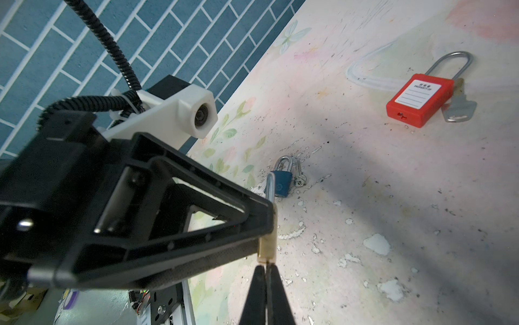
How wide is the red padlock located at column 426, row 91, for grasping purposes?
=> Around 40 mm.
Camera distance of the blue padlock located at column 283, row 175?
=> Around 266 mm.
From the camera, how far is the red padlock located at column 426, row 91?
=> Around 191 mm.
